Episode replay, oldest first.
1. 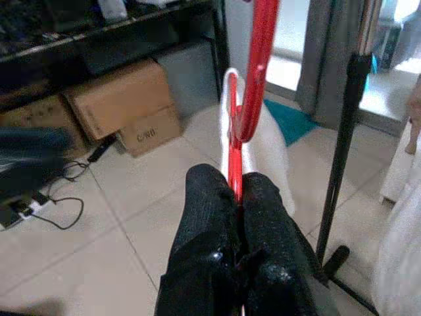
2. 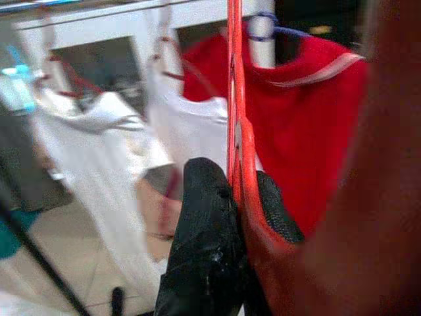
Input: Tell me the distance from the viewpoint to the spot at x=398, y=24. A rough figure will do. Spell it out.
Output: Six centimetres
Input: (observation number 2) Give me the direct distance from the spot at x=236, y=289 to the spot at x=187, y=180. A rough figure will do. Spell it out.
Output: Four centimetres
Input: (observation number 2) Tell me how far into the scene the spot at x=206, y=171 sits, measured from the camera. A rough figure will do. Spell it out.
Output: Nine centimetres
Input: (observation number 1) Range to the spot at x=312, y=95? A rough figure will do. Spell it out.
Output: One hundred twenty-five centimetres
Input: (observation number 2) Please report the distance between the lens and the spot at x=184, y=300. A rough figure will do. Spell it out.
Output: Six centimetres
